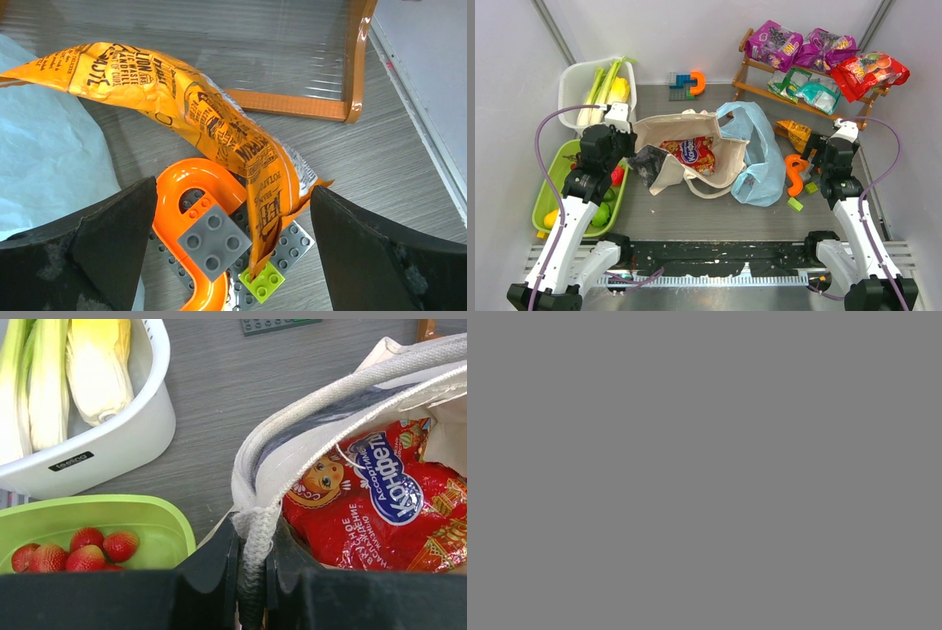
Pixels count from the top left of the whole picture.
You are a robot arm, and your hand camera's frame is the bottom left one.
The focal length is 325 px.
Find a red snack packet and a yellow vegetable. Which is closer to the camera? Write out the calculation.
Red snack packet: at (396, 501), depth ≈ 33.5 cm
Yellow vegetable: at (96, 360), depth ≈ 42.4 cm
Comparison: 33.5 < 42.4
Closer: red snack packet
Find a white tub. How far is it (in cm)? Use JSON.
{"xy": [89, 453], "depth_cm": 34.7}
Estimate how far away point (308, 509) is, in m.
0.346
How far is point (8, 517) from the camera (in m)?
0.357
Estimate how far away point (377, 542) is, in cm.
31.5
